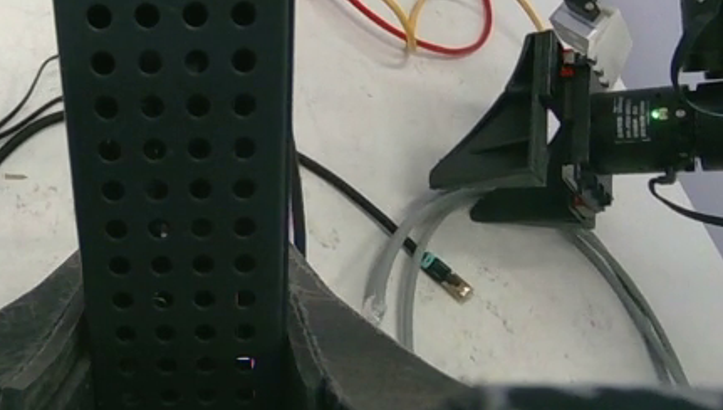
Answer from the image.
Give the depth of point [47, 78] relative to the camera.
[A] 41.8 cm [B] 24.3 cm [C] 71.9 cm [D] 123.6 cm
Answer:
[A] 41.8 cm
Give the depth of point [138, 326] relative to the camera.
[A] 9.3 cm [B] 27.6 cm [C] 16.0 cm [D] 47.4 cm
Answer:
[A] 9.3 cm
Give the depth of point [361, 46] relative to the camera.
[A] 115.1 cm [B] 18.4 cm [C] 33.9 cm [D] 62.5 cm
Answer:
[D] 62.5 cm
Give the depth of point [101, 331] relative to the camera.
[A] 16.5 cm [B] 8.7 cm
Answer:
[B] 8.7 cm
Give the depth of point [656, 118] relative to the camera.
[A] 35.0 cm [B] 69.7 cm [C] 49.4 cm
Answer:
[C] 49.4 cm
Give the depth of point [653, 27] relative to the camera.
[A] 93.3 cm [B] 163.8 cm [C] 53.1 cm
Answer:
[A] 93.3 cm
